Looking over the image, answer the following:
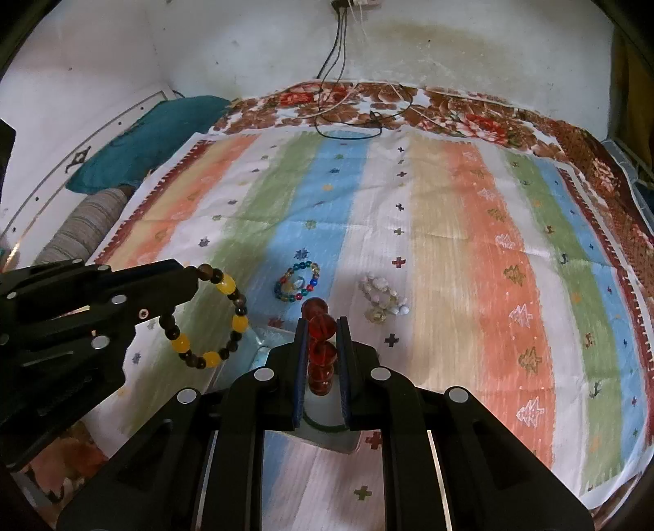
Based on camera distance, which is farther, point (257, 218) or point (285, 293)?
point (257, 218)

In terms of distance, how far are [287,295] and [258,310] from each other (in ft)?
0.143

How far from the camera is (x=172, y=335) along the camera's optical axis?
0.411 feet

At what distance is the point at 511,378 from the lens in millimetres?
216

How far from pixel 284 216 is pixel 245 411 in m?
0.397

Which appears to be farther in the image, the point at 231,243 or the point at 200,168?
the point at 200,168

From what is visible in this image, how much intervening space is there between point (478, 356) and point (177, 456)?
30.1cm

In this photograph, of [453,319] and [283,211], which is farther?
[283,211]

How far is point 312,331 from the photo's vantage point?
121mm

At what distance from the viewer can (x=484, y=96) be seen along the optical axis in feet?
2.099

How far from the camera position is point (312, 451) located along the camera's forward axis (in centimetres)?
20.1

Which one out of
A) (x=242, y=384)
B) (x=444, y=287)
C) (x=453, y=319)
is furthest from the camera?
(x=444, y=287)

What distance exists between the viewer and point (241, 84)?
84.5cm

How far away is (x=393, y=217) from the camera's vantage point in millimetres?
395

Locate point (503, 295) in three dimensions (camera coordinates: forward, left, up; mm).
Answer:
(288, -249, -40)

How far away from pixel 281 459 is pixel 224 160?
0.688 metres

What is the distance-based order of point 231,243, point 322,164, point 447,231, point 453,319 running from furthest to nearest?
point 322,164, point 231,243, point 447,231, point 453,319

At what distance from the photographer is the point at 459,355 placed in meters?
0.248

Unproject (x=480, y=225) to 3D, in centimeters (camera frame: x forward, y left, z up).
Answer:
(36.8, -26.2, 7.1)

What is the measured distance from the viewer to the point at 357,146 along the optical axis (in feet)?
1.864

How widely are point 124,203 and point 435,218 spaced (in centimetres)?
78.5

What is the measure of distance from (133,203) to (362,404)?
776mm

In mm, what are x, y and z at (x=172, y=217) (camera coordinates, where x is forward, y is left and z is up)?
(477, 342, 109)
